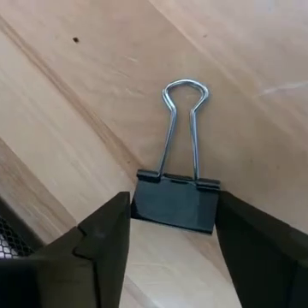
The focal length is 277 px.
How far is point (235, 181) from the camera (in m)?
0.108
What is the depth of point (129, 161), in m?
0.114
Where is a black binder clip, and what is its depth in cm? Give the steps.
Pixel: (176, 203)
Opposite edges: (171, 225), (195, 80)
Size in pixels = sqrt((195 - 171)**2 + (225 - 80)**2) = 147 px
True size ~ 5.5 cm
Depth = focal length * true size / size in pixels = 277 * 5.5 / 147 = 10.4 cm
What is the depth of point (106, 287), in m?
0.067
